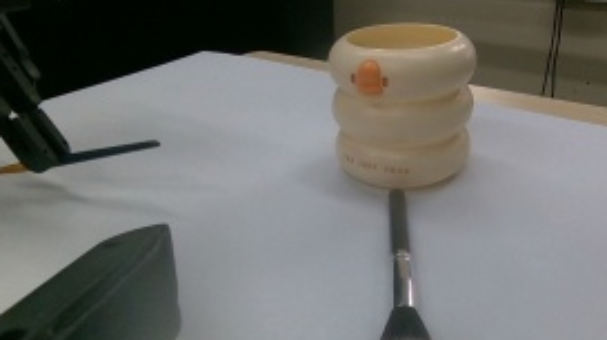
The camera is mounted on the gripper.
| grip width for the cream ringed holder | 9.6 cm |
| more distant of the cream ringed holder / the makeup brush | the cream ringed holder |
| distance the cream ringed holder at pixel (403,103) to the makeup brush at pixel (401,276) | 11.8 cm |
